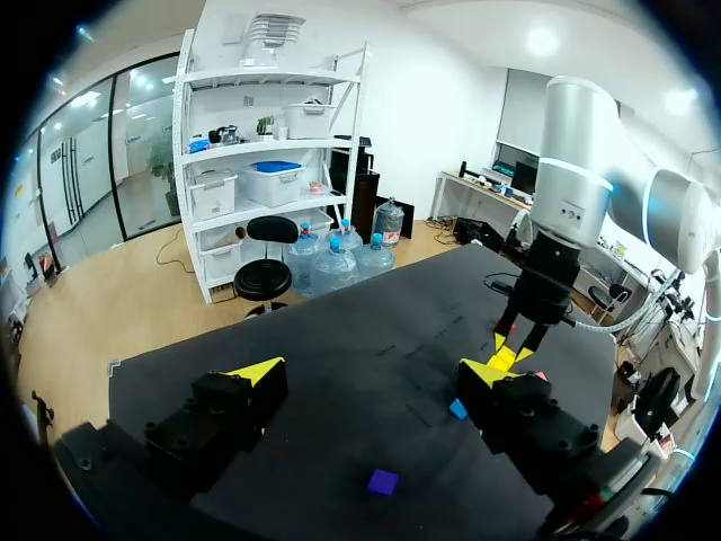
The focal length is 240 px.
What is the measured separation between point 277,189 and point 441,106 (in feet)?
6.440

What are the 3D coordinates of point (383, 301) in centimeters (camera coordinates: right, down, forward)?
(2.7, 5.6, 51.4)

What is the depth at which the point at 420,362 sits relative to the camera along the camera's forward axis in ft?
1.281

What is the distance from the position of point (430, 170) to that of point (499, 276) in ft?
7.006

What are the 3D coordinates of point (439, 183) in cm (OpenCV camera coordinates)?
(82.5, -110.8, 261.0)

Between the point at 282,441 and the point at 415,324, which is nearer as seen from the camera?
the point at 282,441

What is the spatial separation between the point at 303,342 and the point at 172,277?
6.203 ft

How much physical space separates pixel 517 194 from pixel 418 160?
1113 mm

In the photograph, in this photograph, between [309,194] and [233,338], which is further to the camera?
[309,194]

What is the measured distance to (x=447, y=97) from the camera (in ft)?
6.321

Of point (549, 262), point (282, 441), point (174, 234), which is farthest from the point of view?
point (174, 234)

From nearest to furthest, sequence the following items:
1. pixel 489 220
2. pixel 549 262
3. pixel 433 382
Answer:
pixel 549 262, pixel 433 382, pixel 489 220

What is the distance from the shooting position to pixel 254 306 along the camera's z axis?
1.418m

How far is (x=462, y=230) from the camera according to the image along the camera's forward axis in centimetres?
250.0

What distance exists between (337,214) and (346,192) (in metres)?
0.245

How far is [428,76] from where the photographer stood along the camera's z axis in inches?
66.93

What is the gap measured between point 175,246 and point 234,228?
127.0 cm

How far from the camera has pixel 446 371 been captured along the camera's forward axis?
1.240 ft

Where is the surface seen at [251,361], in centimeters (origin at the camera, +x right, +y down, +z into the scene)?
(-19.7, 14.1, 33.9)

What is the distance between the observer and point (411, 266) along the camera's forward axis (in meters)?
0.649

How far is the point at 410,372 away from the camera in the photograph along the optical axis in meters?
0.371

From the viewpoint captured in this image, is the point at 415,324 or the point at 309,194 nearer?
the point at 415,324

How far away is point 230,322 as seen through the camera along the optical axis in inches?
50.48
